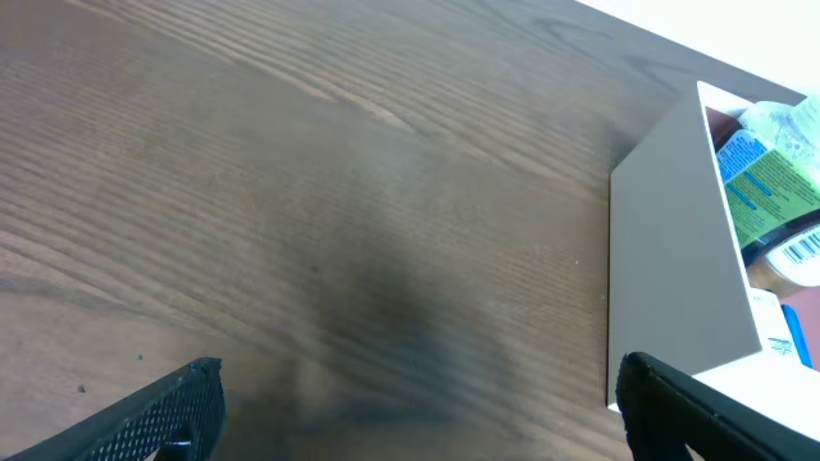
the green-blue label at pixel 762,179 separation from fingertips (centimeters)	24.9
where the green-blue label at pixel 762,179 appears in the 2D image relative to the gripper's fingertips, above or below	above
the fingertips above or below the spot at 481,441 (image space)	above
